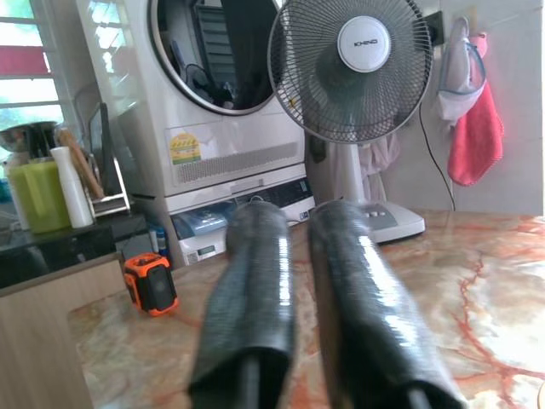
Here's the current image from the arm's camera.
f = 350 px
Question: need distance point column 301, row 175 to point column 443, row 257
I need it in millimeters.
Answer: About 726 mm.

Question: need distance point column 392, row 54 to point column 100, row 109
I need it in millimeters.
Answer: About 818 mm.

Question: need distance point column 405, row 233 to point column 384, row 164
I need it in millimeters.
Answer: About 454 mm.

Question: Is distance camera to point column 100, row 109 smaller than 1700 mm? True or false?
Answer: True.

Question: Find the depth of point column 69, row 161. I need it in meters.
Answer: About 0.966 m.

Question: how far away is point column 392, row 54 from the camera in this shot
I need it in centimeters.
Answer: About 74.8 cm.

